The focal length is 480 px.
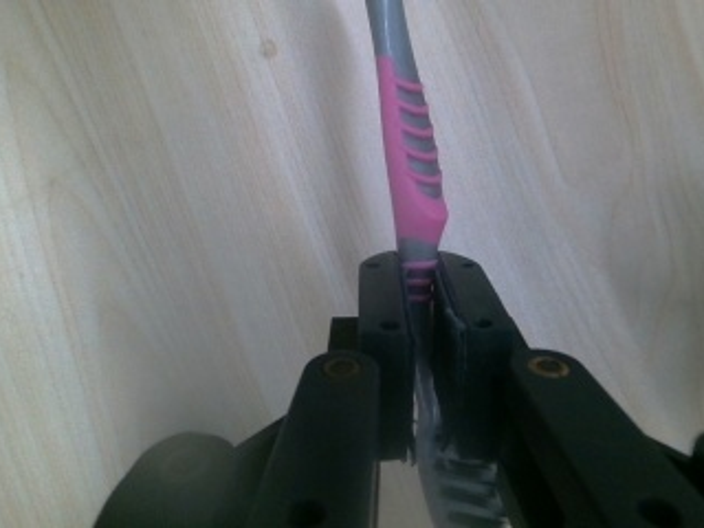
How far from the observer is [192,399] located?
0.162m

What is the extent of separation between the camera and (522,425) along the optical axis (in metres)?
0.065

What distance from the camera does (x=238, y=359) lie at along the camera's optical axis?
16.2cm

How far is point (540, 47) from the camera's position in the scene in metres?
0.163

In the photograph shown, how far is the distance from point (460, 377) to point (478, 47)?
129 mm

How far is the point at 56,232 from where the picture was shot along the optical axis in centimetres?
16.0

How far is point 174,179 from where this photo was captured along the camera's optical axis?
0.160 m

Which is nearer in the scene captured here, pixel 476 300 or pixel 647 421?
pixel 476 300

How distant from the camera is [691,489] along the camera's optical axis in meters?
0.047

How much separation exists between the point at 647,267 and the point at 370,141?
0.109m

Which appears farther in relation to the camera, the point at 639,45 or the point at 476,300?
the point at 639,45

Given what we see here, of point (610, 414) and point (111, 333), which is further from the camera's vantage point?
point (111, 333)

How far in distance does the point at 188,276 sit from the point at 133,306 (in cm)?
2.1

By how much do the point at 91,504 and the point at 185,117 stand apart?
0.435 ft

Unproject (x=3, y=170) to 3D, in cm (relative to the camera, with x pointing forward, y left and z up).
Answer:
(15.9, 11.3, 3.0)

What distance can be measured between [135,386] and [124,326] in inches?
0.79

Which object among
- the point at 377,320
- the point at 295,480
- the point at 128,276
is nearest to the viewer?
the point at 295,480

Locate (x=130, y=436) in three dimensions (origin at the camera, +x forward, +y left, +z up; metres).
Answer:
(0.162, 0.073, -0.057)

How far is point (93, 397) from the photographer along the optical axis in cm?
16.1

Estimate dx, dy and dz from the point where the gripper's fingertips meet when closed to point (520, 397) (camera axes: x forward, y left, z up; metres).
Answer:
(-0.046, -0.010, -0.012)

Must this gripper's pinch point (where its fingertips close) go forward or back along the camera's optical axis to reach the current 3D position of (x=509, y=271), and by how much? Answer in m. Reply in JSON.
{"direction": "forward", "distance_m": 0.053}

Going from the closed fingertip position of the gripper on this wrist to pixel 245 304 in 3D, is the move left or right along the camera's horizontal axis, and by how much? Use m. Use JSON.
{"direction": "left", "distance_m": 0.049}

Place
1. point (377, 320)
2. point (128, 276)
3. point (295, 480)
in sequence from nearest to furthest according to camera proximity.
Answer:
point (295, 480) → point (377, 320) → point (128, 276)

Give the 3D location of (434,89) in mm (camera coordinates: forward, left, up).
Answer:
(162, -28, 60)

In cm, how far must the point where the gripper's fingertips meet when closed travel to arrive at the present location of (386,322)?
3.3

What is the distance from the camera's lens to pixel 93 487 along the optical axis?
6.37 inches

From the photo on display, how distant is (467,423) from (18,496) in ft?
0.527
